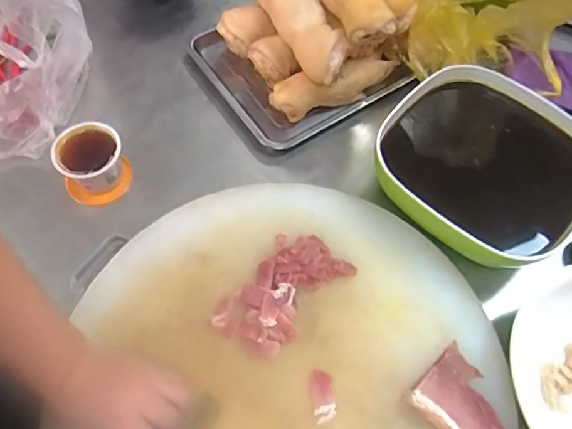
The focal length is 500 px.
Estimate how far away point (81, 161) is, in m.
0.59
